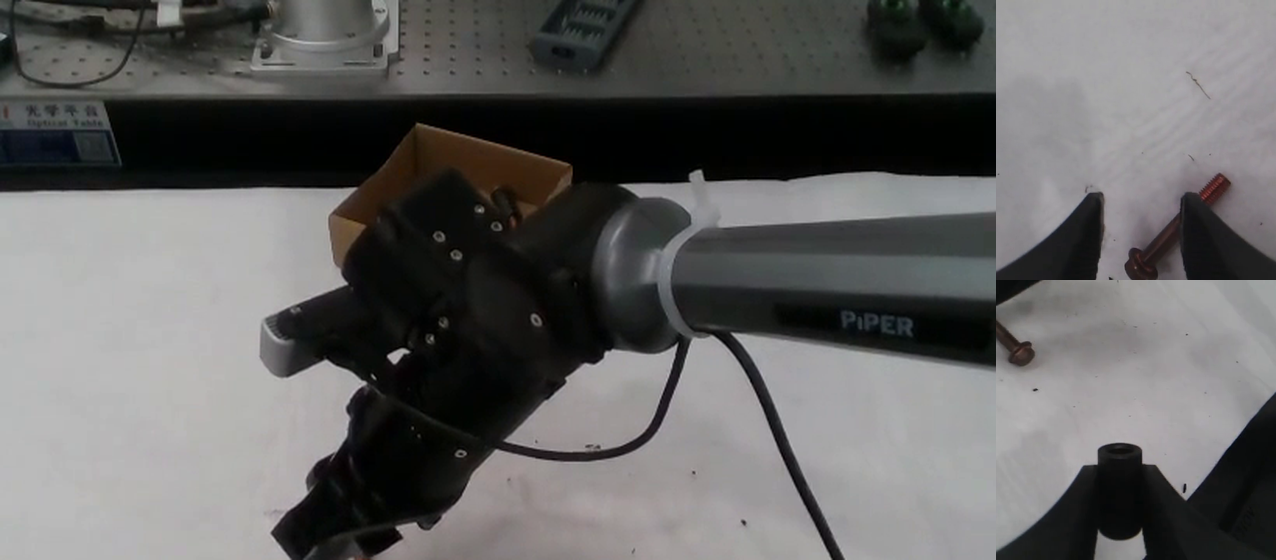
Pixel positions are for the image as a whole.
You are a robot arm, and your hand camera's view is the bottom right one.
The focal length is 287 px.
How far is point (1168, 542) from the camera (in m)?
0.07
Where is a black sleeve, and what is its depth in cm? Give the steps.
Pixel: (1120, 502)
Edge pixels: (1118, 540), (1119, 443)
Span in the image = sqrt((1119 - 1118)^2 + (540 - 443)^2) = 97 px
Physical span ≈ 3.6 cm
Distance = focal length * physical span / span in the image = 287 * 3.6 / 97 = 10.7 cm
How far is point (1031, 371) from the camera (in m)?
0.21
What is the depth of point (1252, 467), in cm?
30.0
